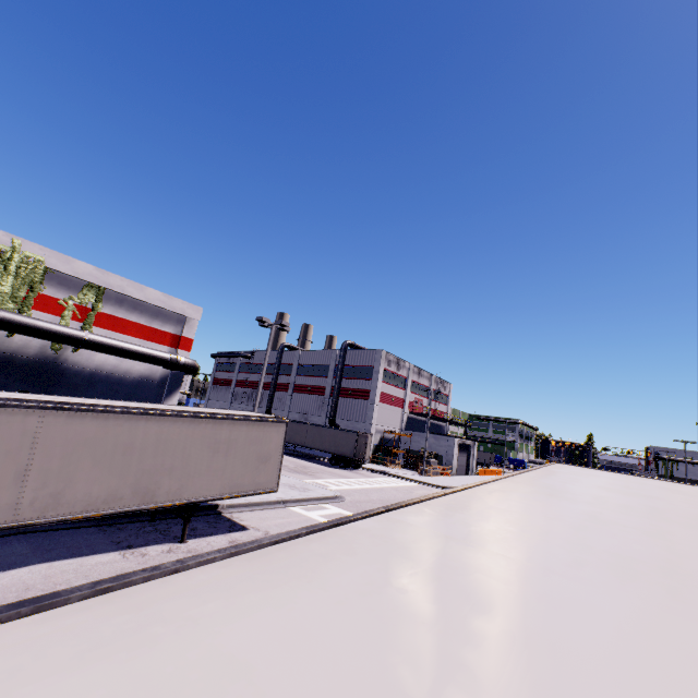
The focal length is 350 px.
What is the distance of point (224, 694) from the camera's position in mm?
810

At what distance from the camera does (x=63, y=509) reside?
8453mm

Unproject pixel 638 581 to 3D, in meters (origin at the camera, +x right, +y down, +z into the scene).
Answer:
(1.46, 1.18, 1.76)

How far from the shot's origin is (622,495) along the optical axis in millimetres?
4508

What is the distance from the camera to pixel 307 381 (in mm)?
54719

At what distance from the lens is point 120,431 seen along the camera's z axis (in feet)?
30.9

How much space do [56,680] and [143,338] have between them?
25985mm

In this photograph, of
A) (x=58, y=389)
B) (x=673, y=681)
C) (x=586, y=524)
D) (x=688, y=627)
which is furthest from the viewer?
(x=58, y=389)

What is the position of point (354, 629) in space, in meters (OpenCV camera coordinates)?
(0.02, 0.89, 1.10)

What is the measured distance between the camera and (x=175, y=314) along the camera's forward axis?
24875 mm

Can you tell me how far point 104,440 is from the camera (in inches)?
359

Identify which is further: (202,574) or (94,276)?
(94,276)

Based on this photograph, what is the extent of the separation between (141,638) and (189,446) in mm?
11087

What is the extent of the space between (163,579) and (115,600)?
0.56 feet

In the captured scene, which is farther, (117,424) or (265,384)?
(265,384)

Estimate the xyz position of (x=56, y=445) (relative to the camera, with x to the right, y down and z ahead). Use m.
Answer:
(-7.01, 2.31, 8.35)

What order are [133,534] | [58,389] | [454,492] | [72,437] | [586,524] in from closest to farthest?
[586,524] < [454,492] < [72,437] < [133,534] < [58,389]

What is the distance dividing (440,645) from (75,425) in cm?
1039

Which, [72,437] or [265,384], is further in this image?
[265,384]

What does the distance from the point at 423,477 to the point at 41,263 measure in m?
36.9

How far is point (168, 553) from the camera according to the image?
10.0 metres

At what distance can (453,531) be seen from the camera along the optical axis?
7.23ft

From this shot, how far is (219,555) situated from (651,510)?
4.46 meters
